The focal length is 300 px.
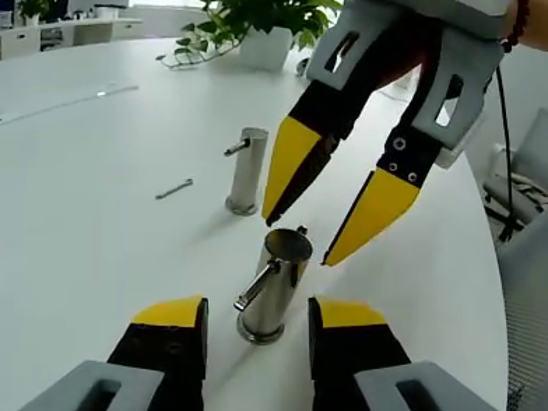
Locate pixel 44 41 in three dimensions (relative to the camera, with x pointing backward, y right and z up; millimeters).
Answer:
(-2612, -3126, 2135)

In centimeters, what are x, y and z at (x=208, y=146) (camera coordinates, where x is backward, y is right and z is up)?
(-31.5, -7.2, 6.5)

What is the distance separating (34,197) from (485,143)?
8.135ft

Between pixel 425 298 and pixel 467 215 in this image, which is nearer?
pixel 425 298

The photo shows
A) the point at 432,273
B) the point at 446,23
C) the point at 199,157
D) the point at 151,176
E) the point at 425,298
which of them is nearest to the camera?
the point at 446,23

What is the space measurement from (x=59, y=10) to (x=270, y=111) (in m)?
3.56

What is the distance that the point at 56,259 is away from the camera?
0.483 feet

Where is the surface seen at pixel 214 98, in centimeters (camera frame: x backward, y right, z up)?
(-46.0, -9.8, 17.7)

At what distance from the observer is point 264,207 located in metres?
0.14

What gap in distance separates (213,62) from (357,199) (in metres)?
0.77

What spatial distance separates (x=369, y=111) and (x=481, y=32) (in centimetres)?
54.8

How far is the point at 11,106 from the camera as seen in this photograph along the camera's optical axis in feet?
0.96

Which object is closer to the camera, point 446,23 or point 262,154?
point 446,23

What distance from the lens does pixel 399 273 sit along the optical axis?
0.683ft

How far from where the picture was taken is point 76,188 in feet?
0.67

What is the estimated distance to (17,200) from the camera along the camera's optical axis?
0.561 ft

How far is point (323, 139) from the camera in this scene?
12.6cm

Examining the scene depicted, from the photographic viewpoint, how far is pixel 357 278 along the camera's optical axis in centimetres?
19.8

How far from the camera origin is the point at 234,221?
0.728 ft

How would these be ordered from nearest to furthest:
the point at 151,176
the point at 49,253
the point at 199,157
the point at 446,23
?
the point at 446,23 < the point at 49,253 < the point at 151,176 < the point at 199,157

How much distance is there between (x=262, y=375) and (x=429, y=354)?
10.5 centimetres

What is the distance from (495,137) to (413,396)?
7.953 ft
